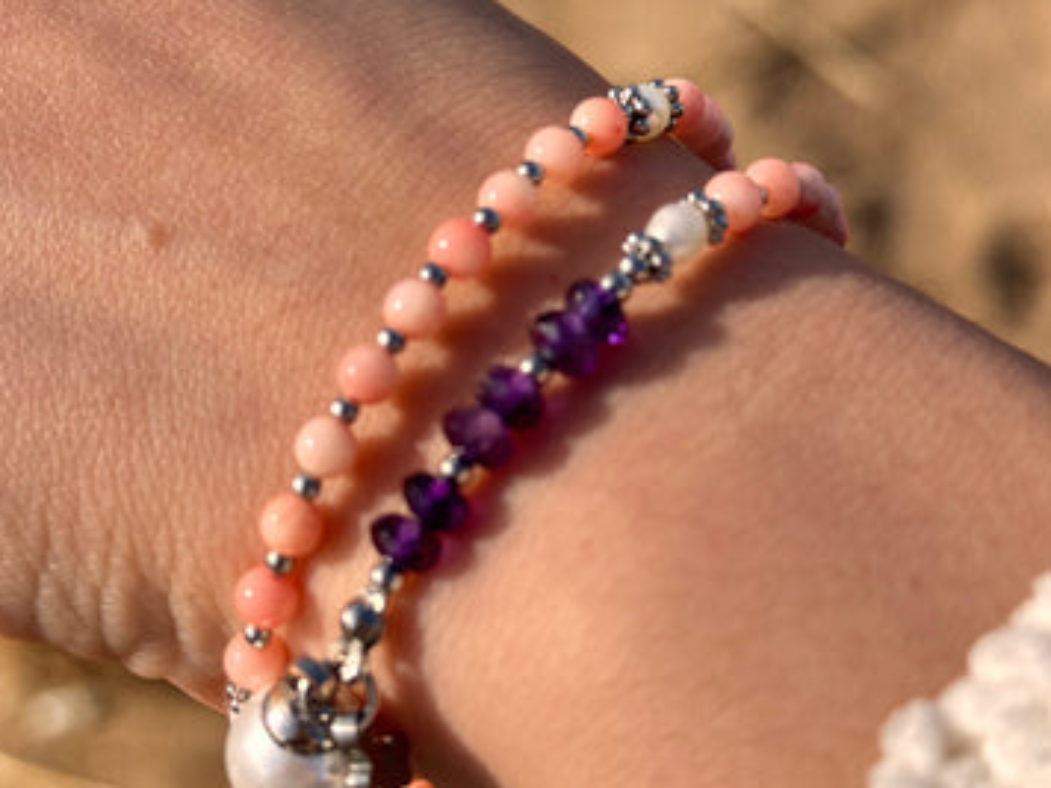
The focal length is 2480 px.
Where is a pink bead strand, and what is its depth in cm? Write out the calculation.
Position in the image: (423, 320)
Opposite edges: (228, 674), (677, 84)
Span in the image = √((677 − 228)² + (674 − 84)²) = 741 px
Real span ≈ 5.3 cm
Distance from the camera = focal length × real span / span in the image = 2480 × 5.3 / 741 = 17.7 cm
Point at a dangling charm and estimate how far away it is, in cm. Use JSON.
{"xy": [326, 783], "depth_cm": 17.5}
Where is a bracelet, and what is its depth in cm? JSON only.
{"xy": [338, 695], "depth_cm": 17.4}
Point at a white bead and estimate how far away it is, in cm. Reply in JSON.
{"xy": [284, 774], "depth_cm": 17.4}
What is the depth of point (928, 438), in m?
0.173
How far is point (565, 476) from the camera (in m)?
0.173
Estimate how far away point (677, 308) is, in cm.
18.1
